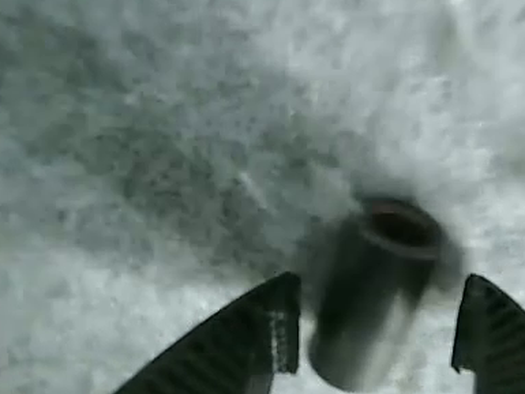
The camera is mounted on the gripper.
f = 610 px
[request] Does the dark sleeve surpass 4 cm in width?
[reply] No.
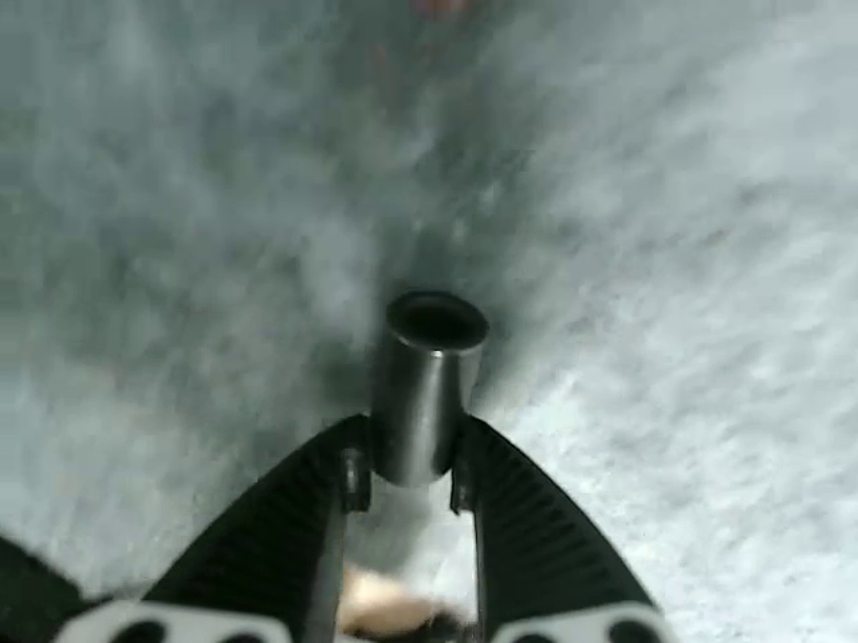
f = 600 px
[request] Does the dark metal sleeve surpass 4 cm in width?
[reply] No.
